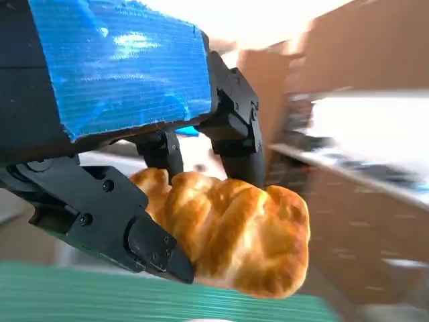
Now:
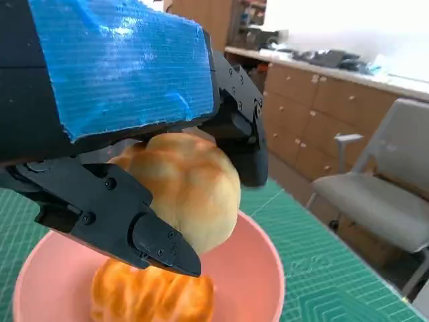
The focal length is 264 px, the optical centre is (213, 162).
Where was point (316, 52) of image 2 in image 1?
[358, 164]
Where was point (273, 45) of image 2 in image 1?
[316, 150]
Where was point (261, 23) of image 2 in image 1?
[305, 128]
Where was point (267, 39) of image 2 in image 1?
[310, 144]
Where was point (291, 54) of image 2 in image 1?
[335, 162]
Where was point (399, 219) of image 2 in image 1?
out of view
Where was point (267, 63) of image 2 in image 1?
[310, 165]
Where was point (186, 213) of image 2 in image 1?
moved
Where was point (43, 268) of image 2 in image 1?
out of view
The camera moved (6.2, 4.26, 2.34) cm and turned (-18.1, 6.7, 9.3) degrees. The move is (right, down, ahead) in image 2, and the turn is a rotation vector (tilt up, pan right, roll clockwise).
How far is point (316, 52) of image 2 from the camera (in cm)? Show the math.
In image 1: (358, 164)
Lens distortion: small
Without the rotation = (358, 164) rotated by (18.1, -6.7, -9.3) degrees = (319, 59)
Shift in y = 59 - 52 = 7 px, too small to triangulate
Depth by eye ≈ 223.9 cm
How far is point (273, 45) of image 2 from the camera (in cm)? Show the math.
In image 1: (316, 150)
Lens distortion: small
Without the rotation = (316, 150) rotated by (18.1, -6.7, -9.3) degrees = (278, 50)
Shift in x = 278 - 273 = 5 px, too small to triangulate
Depth by eye ≈ 288.5 cm
